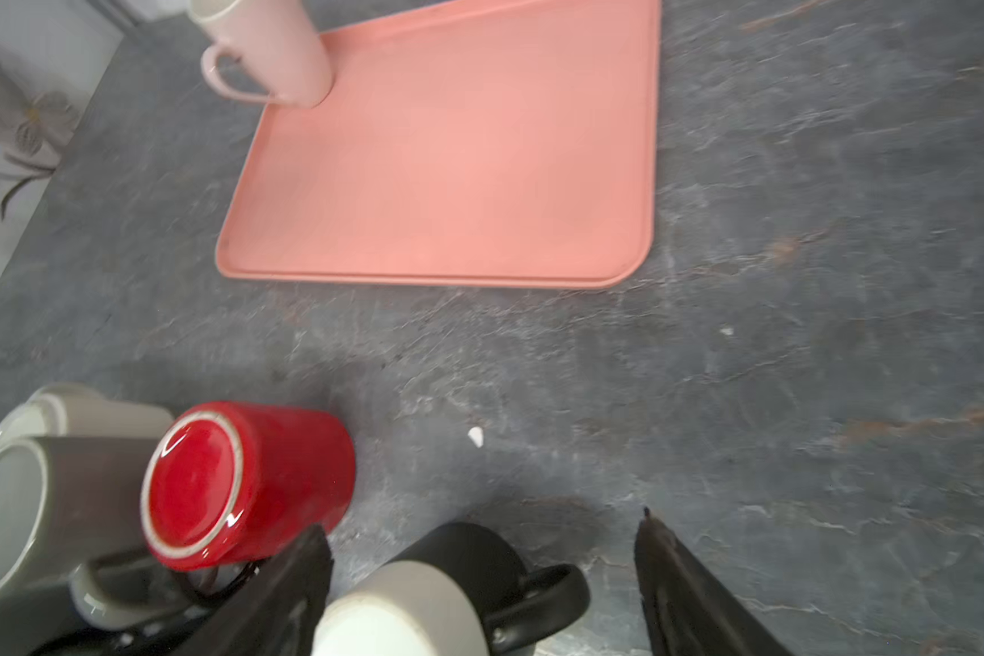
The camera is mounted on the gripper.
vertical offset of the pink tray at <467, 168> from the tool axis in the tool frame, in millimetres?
It's 55 mm up in the gripper's frame.
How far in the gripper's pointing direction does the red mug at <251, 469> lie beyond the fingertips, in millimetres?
88 mm along the approach axis.
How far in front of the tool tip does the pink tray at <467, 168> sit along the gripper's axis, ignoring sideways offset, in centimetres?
Close to 27.2 cm.
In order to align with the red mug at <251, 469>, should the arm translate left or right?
Hmm, left.
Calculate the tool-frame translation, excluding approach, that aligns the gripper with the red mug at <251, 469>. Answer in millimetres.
You'd move 118 mm left and 66 mm down.
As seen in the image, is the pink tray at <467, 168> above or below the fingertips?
The pink tray at <467, 168> appears above the fingertips in the image.
